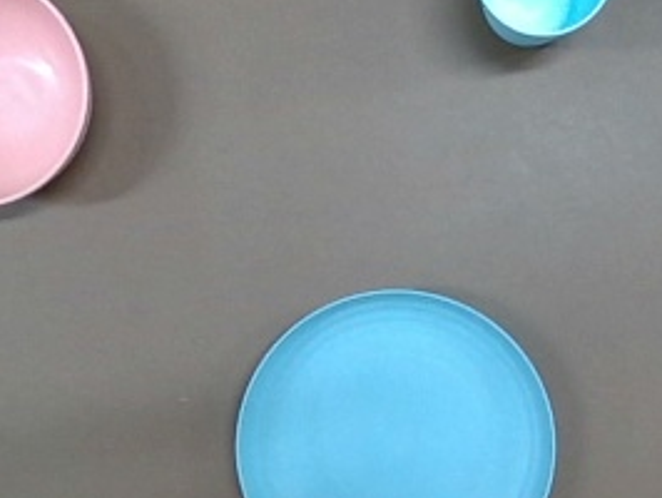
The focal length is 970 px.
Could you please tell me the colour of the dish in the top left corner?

Pink

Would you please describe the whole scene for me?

Three round pieces of tableware sit well apart on a plain surface, each partly cut off by the edge of the photo. There is a blue plate at the bottom, a pink dish at the top left and a small blue cup or bowl at the top right.

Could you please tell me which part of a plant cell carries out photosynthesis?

The chloroplast

Please estimate how far the blue plate near (396, 449) lies from the spot at pixel (33, 339).

~24.4 centimeters

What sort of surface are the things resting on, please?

A plain grey-brown surface

Could you estimate how far the blue plate near (396, 449) is from the camera?

~61.3 centimeters

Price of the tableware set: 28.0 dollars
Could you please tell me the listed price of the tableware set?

The tableware set is listed at 28.0 dollars.

